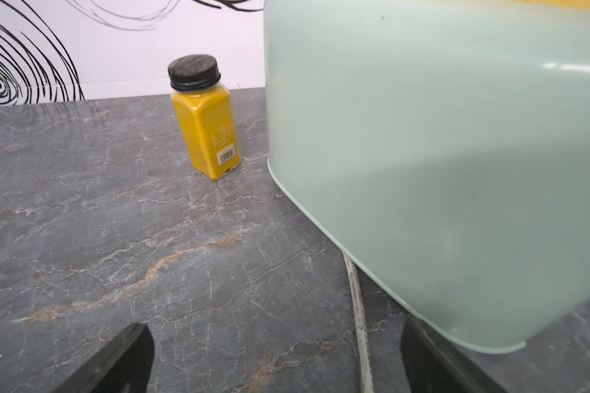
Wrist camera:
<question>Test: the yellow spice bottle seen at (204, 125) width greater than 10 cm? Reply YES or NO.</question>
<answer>NO.</answer>
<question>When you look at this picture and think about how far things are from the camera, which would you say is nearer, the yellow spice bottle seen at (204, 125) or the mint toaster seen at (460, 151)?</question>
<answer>The mint toaster.</answer>
